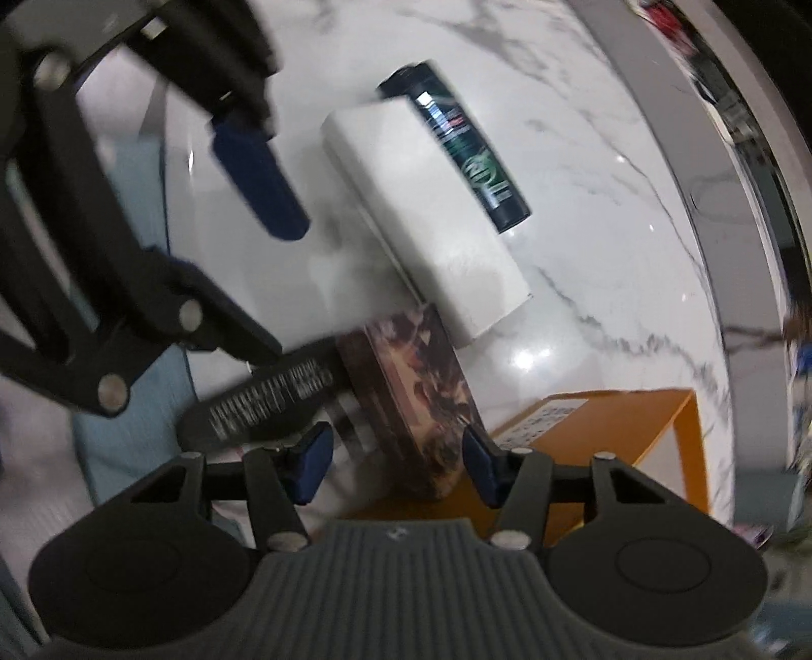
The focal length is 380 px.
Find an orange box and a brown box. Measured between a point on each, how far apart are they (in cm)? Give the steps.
Orange box: pixel (609, 426), depth ≈ 14.9 cm
Brown box: pixel (415, 396), depth ≈ 16.4 cm
Offset in the image plane ≈ 8.8 cm
Depth offset = 16.4 - 14.9 = 1.5 cm
Straight-line distance = √(offset in the image plane² + depth offset²) = √(8.8² + 1.5²) = 8.9 cm
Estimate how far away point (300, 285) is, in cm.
19.2
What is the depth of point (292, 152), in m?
0.200
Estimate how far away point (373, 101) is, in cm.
22.5
